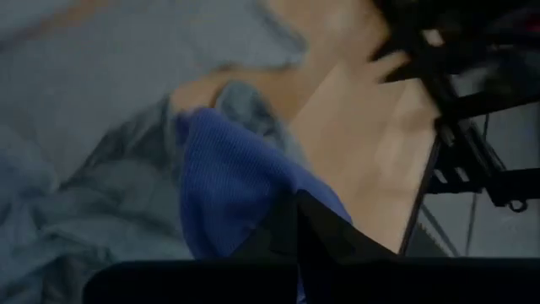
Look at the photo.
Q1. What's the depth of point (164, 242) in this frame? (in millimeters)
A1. About 176 mm from the camera.

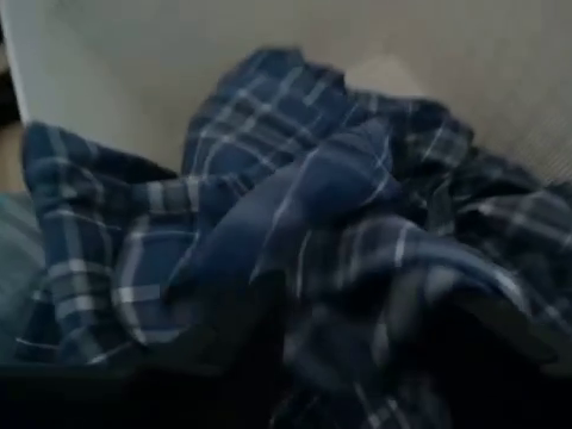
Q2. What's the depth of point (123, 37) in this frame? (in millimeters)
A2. About 285 mm from the camera.

